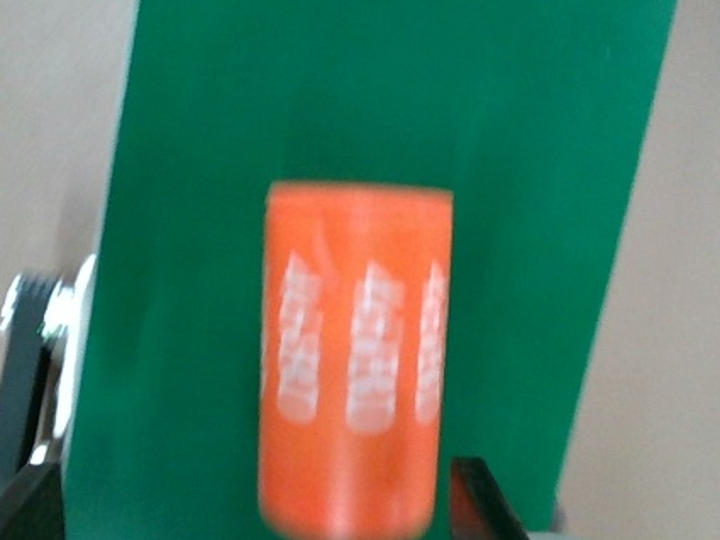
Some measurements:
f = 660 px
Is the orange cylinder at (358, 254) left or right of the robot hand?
Right for the orange cylinder at (358, 254).
